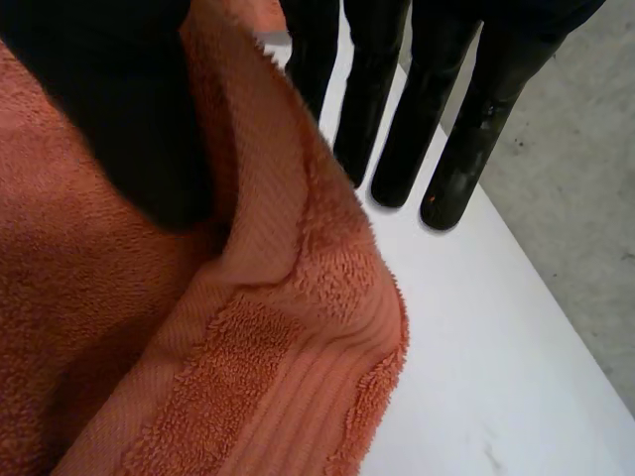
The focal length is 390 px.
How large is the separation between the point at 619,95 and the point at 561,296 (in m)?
0.275

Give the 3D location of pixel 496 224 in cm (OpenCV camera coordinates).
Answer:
(25.7, -1.4, 54.8)

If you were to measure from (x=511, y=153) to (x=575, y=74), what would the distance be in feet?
0.397

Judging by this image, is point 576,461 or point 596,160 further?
point 596,160

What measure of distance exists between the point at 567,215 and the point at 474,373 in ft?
1.172

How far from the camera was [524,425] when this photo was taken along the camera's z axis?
1.010ft

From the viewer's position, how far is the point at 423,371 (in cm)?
25.5

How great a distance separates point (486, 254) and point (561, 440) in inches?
7.70

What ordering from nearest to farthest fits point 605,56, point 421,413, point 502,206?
1. point 421,413
2. point 605,56
3. point 502,206

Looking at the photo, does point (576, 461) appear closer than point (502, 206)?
Yes

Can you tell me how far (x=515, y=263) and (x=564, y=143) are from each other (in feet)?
0.579

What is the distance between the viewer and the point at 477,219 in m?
0.497

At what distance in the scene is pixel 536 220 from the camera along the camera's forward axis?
0.562m

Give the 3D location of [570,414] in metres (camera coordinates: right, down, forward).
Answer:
(0.254, 0.178, 0.384)

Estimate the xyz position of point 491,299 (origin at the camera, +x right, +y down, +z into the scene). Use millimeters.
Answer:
(180, 66, 394)

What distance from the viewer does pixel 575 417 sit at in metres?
0.388

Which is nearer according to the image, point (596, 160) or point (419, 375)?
point (419, 375)

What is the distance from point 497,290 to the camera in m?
0.418

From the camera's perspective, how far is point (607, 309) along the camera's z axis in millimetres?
532

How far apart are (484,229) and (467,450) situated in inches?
12.26

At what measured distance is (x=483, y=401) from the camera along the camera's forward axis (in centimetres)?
28.6

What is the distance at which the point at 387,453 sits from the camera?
0.201 meters

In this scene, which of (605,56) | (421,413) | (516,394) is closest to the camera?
(421,413)
